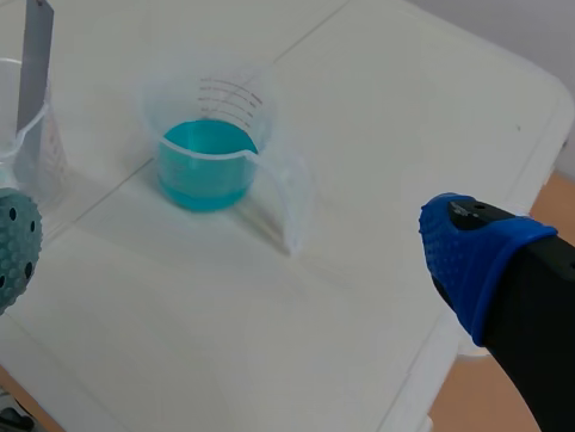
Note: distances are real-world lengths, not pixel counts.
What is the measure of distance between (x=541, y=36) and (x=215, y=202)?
1.766 ft

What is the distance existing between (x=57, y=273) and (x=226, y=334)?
123 mm

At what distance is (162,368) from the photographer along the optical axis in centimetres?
29.5

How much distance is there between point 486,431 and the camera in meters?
0.494

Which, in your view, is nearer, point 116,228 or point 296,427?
point 296,427

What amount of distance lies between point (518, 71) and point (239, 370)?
0.434 m

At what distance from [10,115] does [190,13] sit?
0.741 ft

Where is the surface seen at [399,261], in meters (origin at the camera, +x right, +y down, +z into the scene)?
(0.085, 0.035, 0.360)

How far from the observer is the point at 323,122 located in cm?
42.7

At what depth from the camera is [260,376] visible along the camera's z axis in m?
0.301

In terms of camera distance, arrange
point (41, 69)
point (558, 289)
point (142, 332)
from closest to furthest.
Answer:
point (558, 289) → point (41, 69) → point (142, 332)

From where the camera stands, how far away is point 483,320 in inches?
3.77

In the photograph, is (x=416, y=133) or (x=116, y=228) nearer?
(x=116, y=228)

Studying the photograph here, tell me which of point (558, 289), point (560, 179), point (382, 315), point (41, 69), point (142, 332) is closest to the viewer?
point (558, 289)

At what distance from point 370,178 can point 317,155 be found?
1.92 inches

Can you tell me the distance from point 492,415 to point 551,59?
1.543 ft

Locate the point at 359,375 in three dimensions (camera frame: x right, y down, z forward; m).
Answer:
(0.047, 0.104, 0.310)

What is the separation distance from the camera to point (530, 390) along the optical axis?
0.276 feet

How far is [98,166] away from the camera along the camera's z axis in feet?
1.209

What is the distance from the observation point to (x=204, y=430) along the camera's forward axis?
280 mm

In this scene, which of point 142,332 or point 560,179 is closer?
point 142,332

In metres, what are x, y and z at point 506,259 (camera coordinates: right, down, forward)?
(0.040, 0.008, 0.087)

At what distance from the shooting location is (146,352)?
29.8cm
